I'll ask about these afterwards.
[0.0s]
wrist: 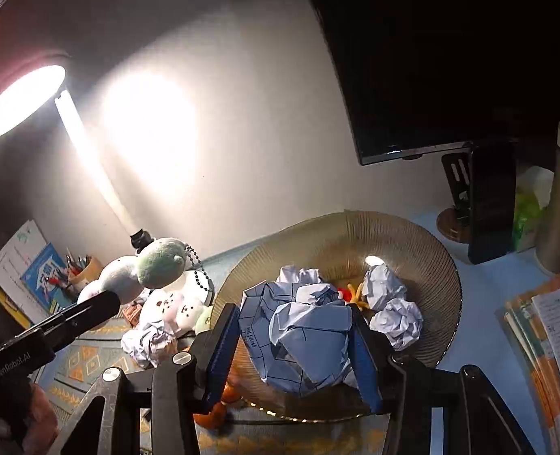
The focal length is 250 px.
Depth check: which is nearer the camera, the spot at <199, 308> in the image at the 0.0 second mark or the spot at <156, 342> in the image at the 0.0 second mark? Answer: The spot at <156, 342> in the image at the 0.0 second mark
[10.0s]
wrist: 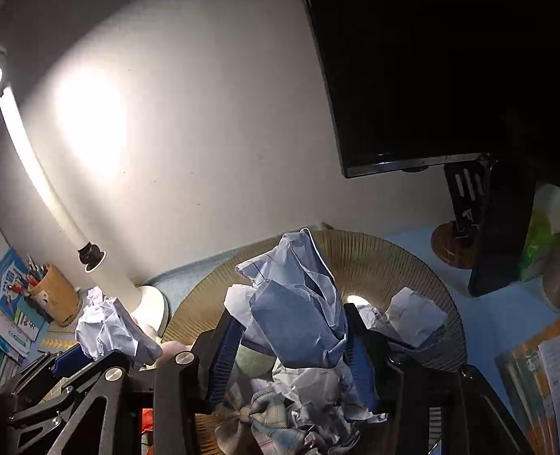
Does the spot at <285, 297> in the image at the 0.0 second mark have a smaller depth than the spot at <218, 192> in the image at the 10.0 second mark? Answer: Yes
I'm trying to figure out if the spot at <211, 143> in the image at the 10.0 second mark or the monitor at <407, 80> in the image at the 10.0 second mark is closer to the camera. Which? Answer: The monitor at <407, 80> in the image at the 10.0 second mark
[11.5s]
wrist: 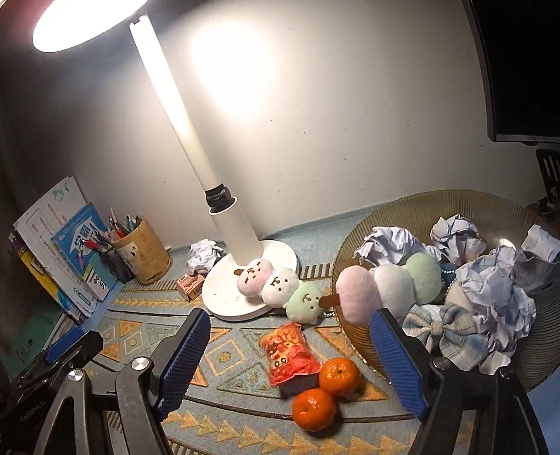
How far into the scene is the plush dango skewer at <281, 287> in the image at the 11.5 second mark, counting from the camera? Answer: 0.287 metres
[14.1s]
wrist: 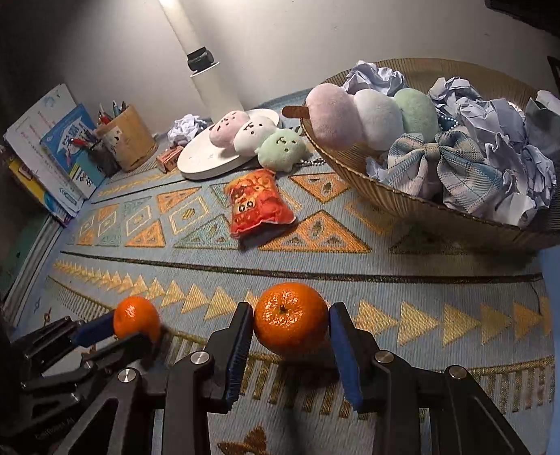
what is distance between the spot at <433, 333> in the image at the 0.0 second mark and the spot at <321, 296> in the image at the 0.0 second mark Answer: 0.164 metres
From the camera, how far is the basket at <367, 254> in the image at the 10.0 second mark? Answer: 0.252 metres
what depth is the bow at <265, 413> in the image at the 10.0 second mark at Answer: 0.148 metres
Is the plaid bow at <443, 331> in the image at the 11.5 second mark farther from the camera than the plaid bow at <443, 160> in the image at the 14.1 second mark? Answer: Yes
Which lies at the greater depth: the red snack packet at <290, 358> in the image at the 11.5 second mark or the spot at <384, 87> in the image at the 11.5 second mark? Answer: The spot at <384, 87> in the image at the 11.5 second mark
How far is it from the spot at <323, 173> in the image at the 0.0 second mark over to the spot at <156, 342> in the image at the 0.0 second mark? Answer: 0.345 metres
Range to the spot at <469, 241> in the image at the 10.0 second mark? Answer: 0.274 metres
